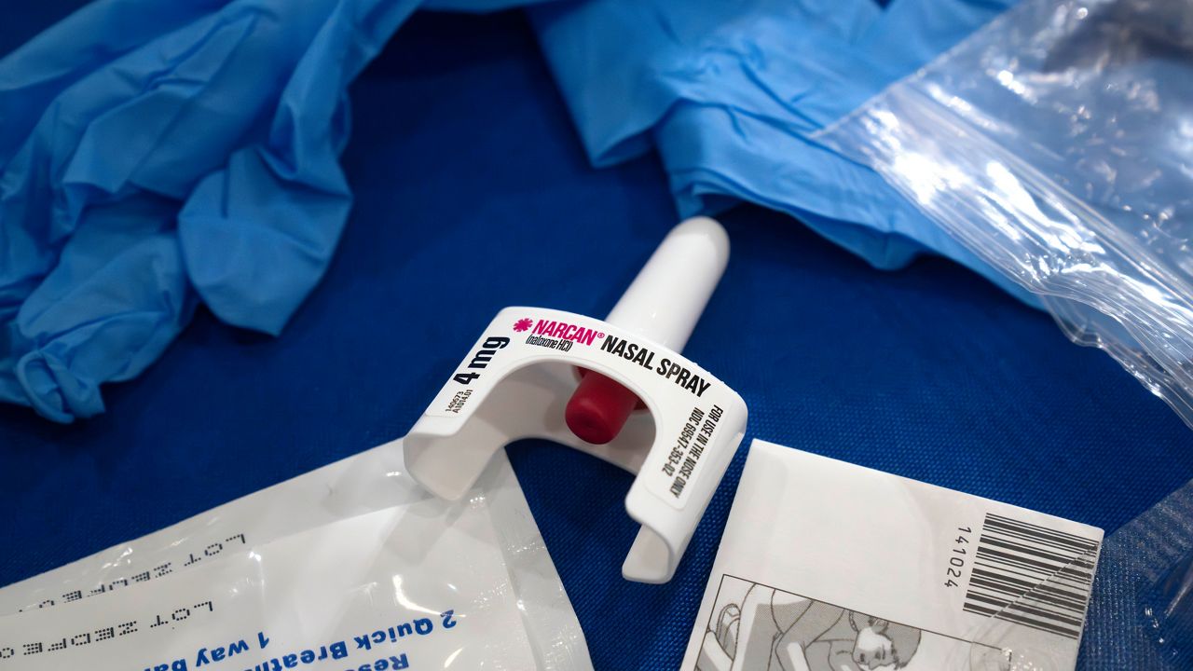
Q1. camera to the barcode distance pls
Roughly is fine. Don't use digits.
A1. Eighteen centimetres

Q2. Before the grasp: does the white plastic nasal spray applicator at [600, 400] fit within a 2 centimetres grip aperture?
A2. Nope

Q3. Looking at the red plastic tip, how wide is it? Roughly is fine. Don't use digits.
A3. One centimetre

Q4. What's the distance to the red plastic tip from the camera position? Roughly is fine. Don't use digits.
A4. Seventeen centimetres

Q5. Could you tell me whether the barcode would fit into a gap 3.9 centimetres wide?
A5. Yep

